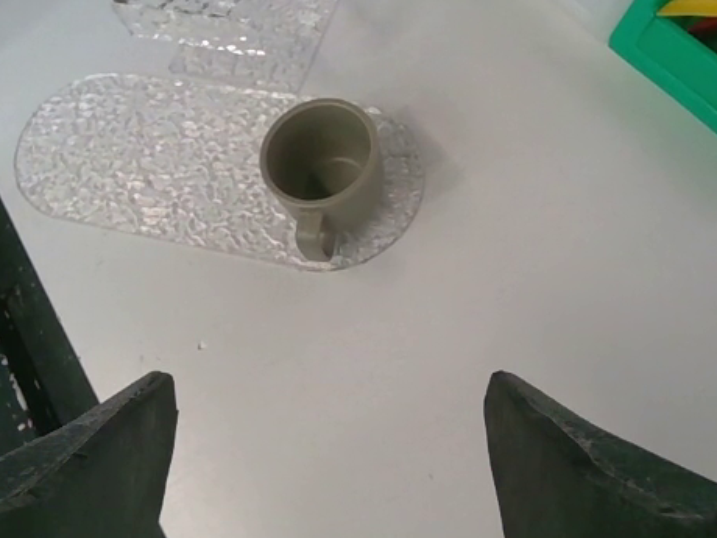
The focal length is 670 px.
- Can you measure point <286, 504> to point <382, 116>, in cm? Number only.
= 24.5
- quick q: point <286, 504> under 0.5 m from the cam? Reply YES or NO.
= YES
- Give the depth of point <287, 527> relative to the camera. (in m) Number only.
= 0.347
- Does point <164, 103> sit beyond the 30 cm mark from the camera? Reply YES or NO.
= YES
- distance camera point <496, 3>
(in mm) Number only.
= 456
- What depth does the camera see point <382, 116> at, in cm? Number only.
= 43.7
